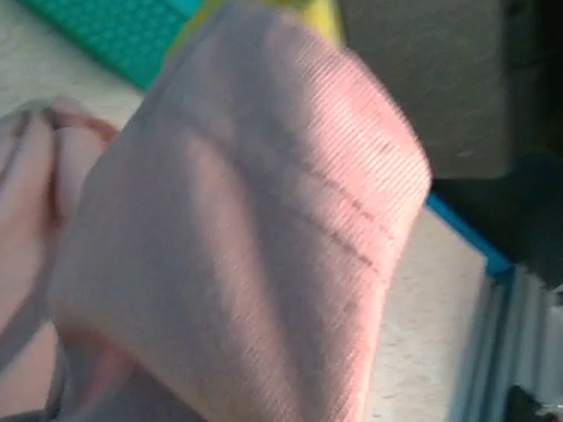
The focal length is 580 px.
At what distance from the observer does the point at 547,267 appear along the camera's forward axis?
689 mm

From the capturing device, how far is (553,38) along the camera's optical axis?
0.383 ft

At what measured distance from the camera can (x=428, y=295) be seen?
55.6cm

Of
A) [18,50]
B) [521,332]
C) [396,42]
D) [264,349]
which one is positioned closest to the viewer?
[264,349]

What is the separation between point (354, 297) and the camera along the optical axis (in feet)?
0.230

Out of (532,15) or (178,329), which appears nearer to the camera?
(178,329)

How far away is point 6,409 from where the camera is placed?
9.48 inches

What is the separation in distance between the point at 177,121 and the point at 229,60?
11 mm

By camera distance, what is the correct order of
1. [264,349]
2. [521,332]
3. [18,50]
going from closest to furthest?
1. [264,349]
2. [18,50]
3. [521,332]

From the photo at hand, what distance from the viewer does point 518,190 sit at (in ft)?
2.185

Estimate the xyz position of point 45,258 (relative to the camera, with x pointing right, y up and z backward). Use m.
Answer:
(-0.126, -0.026, -0.322)

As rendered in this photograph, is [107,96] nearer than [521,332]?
Yes

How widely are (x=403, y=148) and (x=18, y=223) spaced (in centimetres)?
30.0

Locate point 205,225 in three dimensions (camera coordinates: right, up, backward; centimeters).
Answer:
(-1.0, -0.2, -7.8)

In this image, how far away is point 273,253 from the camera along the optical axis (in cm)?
7.4

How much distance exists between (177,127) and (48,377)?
8.42 inches

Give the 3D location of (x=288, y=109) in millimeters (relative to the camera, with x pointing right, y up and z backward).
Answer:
(1, 13, -77)

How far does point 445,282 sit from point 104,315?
538 millimetres

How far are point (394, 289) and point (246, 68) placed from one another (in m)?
0.473

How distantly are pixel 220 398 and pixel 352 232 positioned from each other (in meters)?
0.027

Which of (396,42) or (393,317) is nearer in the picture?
(396,42)

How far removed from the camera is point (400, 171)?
2.96 inches

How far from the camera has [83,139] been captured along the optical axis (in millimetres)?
405
